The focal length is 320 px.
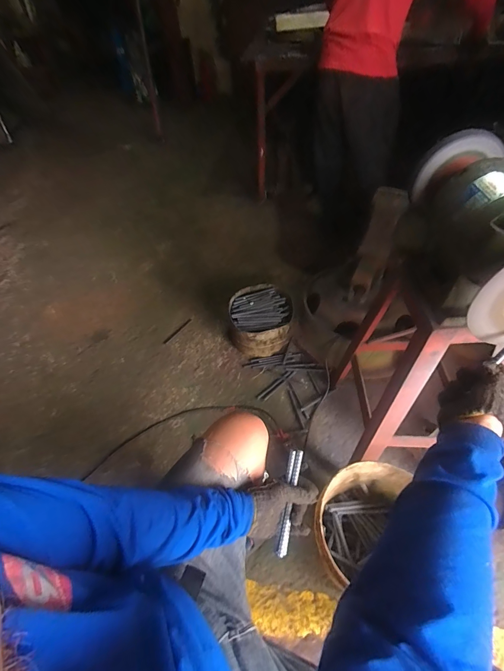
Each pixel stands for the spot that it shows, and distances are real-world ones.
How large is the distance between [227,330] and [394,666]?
4.394 feet

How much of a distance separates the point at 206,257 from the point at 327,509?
62.61 inches

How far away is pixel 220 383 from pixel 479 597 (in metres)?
1.13

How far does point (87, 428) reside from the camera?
1293 mm

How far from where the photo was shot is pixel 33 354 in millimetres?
1539

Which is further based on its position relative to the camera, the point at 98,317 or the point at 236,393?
the point at 98,317

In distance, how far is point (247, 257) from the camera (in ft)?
6.63

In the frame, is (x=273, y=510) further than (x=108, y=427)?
No

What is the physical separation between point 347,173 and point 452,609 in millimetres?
2350

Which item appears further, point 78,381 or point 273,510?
point 78,381

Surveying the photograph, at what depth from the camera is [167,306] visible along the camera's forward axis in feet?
5.67

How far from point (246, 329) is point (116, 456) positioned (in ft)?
2.28

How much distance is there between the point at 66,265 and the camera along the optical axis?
82.60 inches

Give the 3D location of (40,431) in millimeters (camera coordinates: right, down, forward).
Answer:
(-870, 396, 1303)

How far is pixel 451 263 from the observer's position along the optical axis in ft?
1.98

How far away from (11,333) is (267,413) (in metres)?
1.45

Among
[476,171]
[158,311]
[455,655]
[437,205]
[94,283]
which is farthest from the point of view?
[94,283]

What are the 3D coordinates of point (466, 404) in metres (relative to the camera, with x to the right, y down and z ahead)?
(0.278, 0.090, 0.410)

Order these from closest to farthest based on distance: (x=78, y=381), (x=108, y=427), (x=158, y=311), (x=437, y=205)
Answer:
(x=437, y=205)
(x=108, y=427)
(x=78, y=381)
(x=158, y=311)

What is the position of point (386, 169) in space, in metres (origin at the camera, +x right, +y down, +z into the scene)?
(0.848, -1.050, 2.001)

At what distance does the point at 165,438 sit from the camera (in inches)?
47.37

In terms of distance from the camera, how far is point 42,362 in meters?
1.52

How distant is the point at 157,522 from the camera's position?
0.45 meters
